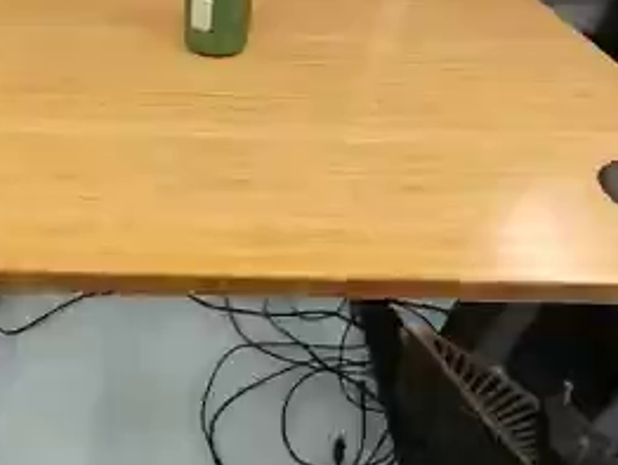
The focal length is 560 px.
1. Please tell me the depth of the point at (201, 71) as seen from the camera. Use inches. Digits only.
23.3
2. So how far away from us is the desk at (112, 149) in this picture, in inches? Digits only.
18.5
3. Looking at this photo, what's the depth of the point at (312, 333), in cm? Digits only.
114.4
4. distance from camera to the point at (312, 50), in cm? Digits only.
66.1
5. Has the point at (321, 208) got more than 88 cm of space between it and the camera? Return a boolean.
False
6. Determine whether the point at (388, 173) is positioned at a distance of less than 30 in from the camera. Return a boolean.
True
